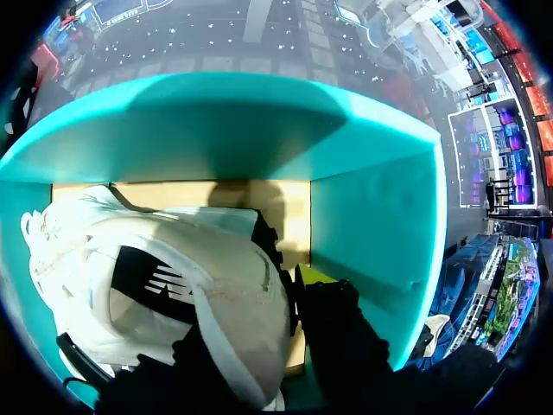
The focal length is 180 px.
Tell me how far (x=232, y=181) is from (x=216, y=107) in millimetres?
127

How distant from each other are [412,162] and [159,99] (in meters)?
0.097

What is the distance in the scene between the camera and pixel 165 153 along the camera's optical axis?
70mm

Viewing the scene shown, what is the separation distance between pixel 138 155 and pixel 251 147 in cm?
5.7

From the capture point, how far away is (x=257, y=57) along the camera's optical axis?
17.9 centimetres

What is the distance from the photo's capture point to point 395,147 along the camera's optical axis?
0.063 meters

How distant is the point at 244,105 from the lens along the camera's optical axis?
0.132ft

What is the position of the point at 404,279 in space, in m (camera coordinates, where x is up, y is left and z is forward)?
(-0.040, -0.062, 0.069)

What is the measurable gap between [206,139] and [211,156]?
2.4 cm

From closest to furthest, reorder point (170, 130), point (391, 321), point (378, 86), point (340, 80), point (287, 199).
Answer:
point (170, 130) → point (391, 321) → point (287, 199) → point (340, 80) → point (378, 86)

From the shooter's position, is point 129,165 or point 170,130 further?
point 129,165

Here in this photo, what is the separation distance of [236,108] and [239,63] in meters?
0.197

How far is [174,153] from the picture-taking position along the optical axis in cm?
7.2

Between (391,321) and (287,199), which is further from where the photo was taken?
(287,199)

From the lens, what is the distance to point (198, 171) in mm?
118

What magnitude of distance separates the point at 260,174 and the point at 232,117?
0.092 metres

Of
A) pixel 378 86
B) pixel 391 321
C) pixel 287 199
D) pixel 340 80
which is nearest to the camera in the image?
pixel 391 321

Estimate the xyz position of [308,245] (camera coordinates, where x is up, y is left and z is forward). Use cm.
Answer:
(-4.8, -2.8, 18.5)

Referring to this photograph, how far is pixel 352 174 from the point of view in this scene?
11.6 cm

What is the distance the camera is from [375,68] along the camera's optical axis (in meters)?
0.233

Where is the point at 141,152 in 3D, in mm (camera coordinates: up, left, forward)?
(21, 64, 64)

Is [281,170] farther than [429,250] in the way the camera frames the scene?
Yes

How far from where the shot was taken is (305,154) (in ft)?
0.275
